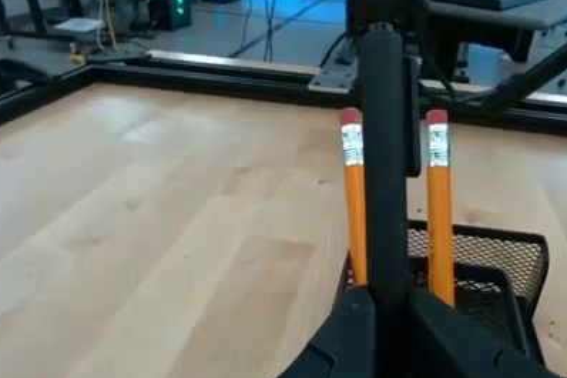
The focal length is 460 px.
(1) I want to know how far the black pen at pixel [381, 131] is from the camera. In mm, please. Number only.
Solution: 96
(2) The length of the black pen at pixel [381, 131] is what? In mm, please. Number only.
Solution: 60
